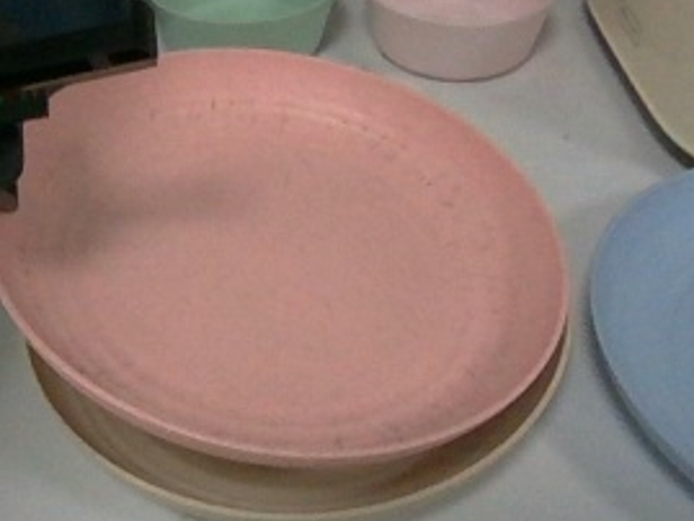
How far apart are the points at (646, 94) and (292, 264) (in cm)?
23.5
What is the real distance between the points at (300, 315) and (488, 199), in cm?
11.1
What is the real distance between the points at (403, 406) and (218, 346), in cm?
8.0
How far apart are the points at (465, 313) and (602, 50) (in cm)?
24.8
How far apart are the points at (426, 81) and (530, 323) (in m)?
0.218
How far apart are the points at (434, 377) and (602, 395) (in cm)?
6.7
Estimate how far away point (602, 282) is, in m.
0.426
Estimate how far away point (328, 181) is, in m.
0.499
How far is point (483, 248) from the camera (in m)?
0.458
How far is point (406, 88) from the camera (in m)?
0.602
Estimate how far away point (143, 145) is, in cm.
48.9
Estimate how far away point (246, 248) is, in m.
0.461
